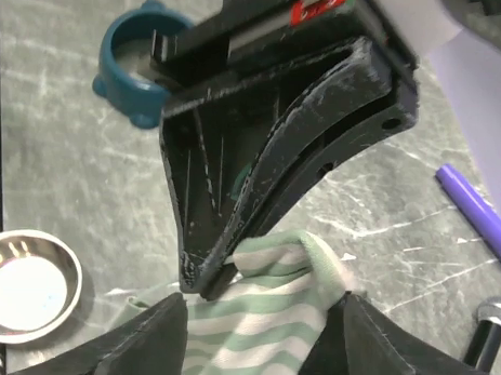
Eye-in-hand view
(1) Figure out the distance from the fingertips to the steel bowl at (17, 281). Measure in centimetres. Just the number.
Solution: 42.2
